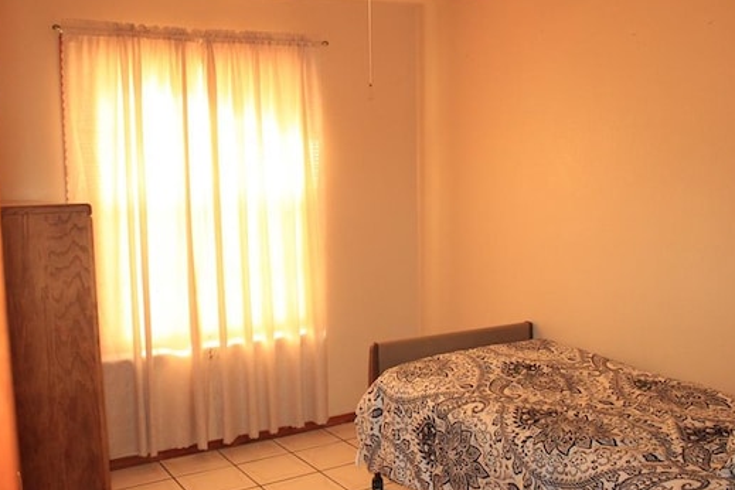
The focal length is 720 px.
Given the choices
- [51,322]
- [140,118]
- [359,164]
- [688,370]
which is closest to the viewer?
[51,322]

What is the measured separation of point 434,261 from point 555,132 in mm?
1325

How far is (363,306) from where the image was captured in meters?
4.65

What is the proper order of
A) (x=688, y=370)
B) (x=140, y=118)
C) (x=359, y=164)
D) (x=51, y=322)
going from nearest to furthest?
(x=51, y=322) < (x=688, y=370) < (x=140, y=118) < (x=359, y=164)

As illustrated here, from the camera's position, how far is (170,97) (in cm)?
392

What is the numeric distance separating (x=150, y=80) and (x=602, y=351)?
9.05ft

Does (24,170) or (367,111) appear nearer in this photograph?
(24,170)

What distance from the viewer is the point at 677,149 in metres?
3.18

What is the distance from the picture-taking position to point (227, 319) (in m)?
4.17

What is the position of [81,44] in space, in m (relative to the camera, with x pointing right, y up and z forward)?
(-1.47, 1.03, 3.70)

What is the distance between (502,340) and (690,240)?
115 centimetres

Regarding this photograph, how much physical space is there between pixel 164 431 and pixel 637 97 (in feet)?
10.0

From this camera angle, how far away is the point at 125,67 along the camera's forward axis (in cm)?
378

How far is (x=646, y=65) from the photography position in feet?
10.8

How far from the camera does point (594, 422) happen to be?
2.61 metres

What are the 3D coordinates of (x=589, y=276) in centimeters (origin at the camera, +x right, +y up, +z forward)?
(113, -16, 366)

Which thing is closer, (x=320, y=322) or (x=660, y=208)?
(x=660, y=208)

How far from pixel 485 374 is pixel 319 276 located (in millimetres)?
1473

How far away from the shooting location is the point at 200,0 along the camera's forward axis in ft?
13.1

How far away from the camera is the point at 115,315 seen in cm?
386

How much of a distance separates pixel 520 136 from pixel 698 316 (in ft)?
4.69

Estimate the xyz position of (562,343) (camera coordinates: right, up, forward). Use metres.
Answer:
(1.04, -0.53, 3.83)
